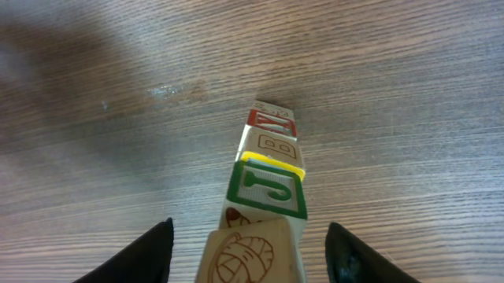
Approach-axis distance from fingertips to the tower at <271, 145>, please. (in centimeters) 3.9
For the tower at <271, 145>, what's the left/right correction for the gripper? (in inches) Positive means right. 0.4
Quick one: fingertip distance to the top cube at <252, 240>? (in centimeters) 2.7
